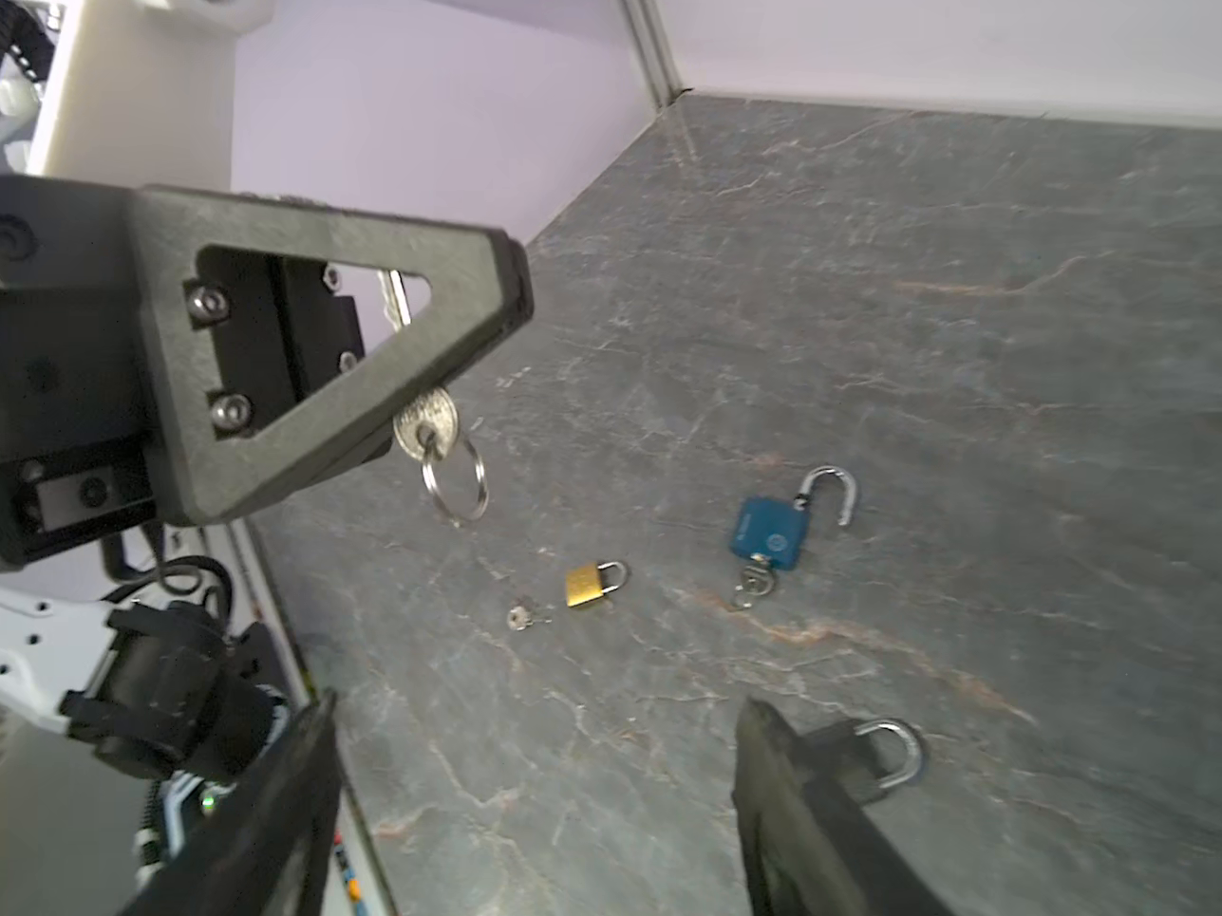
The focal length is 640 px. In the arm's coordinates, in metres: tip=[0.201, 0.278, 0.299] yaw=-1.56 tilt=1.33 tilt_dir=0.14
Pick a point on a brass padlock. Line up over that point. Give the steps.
Brass padlock: at (589, 583)
Where the gripper would land: below the picture
Offset right in the picture ≈ -0.095 m
Offset up in the picture ≈ 0.194 m
Picture right, in the arm's axes = (cos(yaw), sin(yaw)) = (cos(-1.56), sin(-1.56)) = (0.011, -1.000)
Picture up, in the arm's axes = (-sin(yaw), cos(yaw)) = (1.000, 0.011)
Move = offset right × picture right + offset up × picture up = -0.095 × (0.011, -1.000) + 0.194 × (1.000, 0.011) = (0.193, 0.097) m
Target = tip + move = (0.201, 0.278) + (0.193, 0.097) = (0.394, 0.375) m
Distance to move = √(0.193² + 0.097²) = 0.216 m
Already lined up (within 0.02 m)? 0.216 ≥ 0.02, so no
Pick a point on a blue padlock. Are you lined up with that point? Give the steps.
Blue padlock: at (772, 531)
Where the gripper would land: below the picture
Offset right in the picture ≈ 0.028 m
Offset up in the picture ≈ 0.191 m
Picture right, in the arm's axes = (cos(yaw), sin(yaw)) = (cos(-1.56), sin(-1.56)) = (0.011, -1.000)
Picture up, in the arm's axes = (-sin(yaw), cos(yaw)) = (1.000, 0.011)
Move = offset right × picture right + offset up × picture up = 0.028 × (0.011, -1.000) + 0.191 × (1.000, 0.011) = (0.191, -0.026) m
Target = tip + move = (0.201, 0.278) + (0.191, -0.026) = (0.392, 0.252) m
Distance to move = √(0.191² + (-0.026)²) = 0.193 m
Lined up (within 0.02 m)? 0.193 ≥ 0.02, so no
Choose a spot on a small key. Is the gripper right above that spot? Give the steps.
Small key: at (520, 616)
Where the gripper would land: below the picture
Offset right in the picture ≈ -0.152 m
Offset up in the picture ≈ 0.190 m
Picture right, in the arm's axes = (cos(yaw), sin(yaw)) = (cos(-1.56), sin(-1.56)) = (0.011, -1.000)
Picture up, in the arm's axes = (-sin(yaw), cos(yaw)) = (1.000, 0.011)
Move = offset right × picture right + offset up × picture up = -0.152 × (0.011, -1.000) + 0.190 × (1.000, 0.011) = (0.188, 0.154) m
Target = tip + move = (0.201, 0.278) + (0.188, 0.154) = (0.389, 0.432) m
Distance to move = √(0.188² + 0.154²) = 0.243 m
Lined up (within 0.02 m)? 0.243 ≥ 0.02, so no
